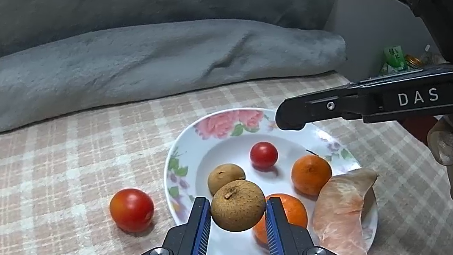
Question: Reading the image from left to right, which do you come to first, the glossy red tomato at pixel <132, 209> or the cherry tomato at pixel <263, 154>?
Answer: the glossy red tomato

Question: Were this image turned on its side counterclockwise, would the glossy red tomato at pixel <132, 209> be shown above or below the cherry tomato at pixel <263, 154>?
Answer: below

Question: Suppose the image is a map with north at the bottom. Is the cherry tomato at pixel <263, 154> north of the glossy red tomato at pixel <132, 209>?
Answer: no

